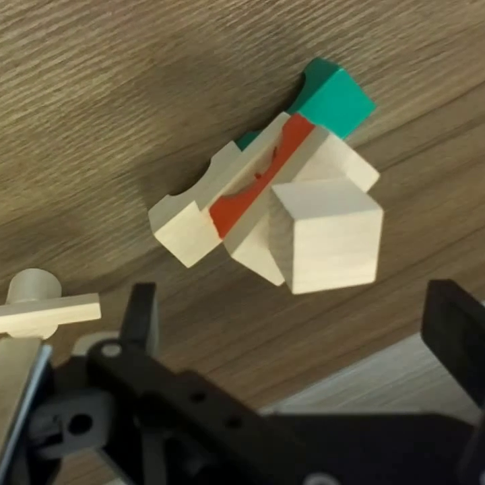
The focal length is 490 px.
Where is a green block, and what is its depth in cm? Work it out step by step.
Pixel: (333, 102)
Opposite edges: (304, 84), (368, 115)
Apparent size = sqrt((368 - 304)^2 + (115 - 84)^2) = 71 px
Real size: about 3.5 cm
Depth = focal length * real size / apparent size = 490 * 3.5 / 71 = 24.2 cm
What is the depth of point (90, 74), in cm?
24.0
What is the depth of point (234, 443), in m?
0.078
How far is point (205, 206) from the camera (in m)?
0.239
